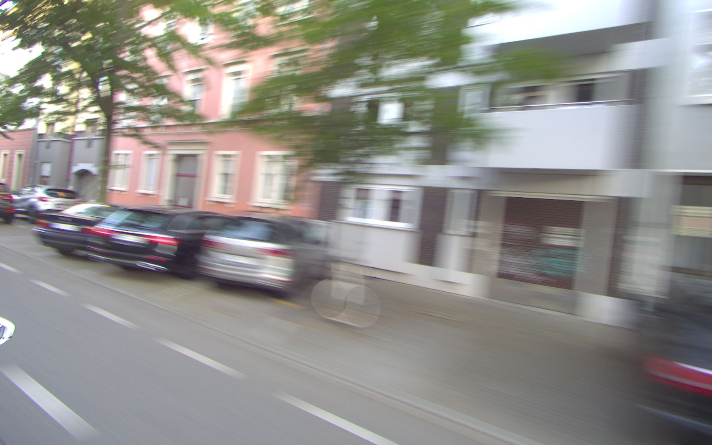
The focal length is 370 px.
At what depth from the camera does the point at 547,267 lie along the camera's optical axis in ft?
29.6

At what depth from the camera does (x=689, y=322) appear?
3.23 m

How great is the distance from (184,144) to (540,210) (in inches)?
595

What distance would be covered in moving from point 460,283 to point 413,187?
3.02 meters

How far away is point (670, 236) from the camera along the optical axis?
7961mm

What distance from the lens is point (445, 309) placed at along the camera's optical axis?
25.9ft

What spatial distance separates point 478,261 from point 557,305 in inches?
82.2

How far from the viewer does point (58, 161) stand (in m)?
24.1

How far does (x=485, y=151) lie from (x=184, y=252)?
5915mm

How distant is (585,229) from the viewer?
8664mm

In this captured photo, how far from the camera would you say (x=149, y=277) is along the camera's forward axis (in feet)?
25.3

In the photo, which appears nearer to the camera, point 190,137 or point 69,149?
point 190,137

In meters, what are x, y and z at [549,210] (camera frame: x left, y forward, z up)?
(-4.74, 9.06, 0.53)

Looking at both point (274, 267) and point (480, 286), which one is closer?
point (274, 267)

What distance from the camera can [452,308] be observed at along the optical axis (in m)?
8.19

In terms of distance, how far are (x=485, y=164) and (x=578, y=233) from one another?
2778 millimetres

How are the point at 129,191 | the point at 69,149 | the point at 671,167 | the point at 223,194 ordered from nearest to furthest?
the point at 671,167 < the point at 223,194 < the point at 129,191 < the point at 69,149

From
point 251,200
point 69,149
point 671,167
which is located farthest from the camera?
point 69,149

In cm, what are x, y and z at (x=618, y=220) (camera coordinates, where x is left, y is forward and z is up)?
(-590, 827, 27)

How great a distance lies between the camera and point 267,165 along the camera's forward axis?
14.3 meters

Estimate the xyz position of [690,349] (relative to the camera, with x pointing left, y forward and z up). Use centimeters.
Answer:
(-259, 284, -87)

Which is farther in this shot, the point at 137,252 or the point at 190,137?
the point at 190,137

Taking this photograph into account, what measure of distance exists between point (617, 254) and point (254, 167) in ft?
39.6
